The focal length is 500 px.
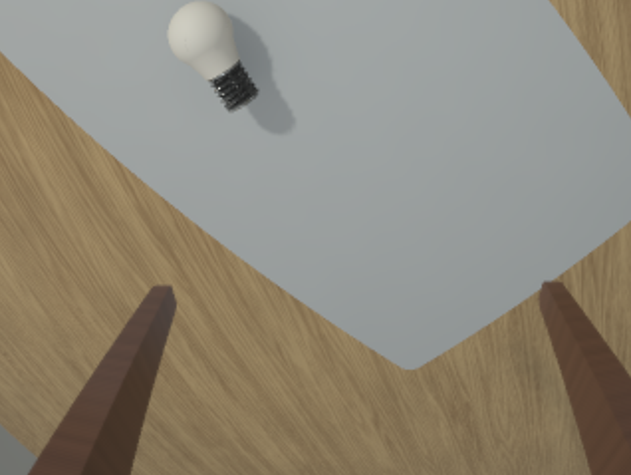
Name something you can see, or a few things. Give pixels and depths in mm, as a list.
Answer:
- bulb (211, 52): 186 mm

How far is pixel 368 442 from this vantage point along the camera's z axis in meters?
0.39

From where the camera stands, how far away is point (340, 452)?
404mm

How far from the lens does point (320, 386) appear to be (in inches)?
13.64

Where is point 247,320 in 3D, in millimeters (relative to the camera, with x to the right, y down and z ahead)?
(-43, 52, 310)

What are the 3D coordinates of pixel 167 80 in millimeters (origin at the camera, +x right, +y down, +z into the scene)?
(-70, -71, 219)

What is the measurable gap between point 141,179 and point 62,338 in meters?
0.17

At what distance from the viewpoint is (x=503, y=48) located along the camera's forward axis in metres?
0.20

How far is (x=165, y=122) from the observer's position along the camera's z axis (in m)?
0.23

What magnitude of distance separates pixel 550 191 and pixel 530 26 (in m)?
0.09

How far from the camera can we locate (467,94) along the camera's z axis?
0.700ft

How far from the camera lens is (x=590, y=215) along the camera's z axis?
0.25 m

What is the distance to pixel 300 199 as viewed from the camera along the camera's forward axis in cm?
25.3
